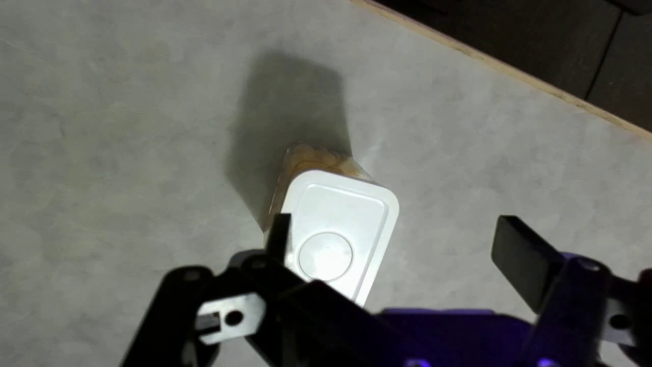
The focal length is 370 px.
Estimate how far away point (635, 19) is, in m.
1.34
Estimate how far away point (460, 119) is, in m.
0.50
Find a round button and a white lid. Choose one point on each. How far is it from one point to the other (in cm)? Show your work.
Round button: at (324, 253), depth ≈ 34.3 cm
White lid: at (343, 208), depth ≈ 33.2 cm
Offset in the image plane ≈ 4.5 cm
Depth offset = 34.3 - 33.2 = 1.1 cm
Straight-line distance = sqrt(offset in the image plane^2 + depth offset^2) = sqrt(4.5^2 + 1.1^2) = 4.6 cm
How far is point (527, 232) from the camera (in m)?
0.14
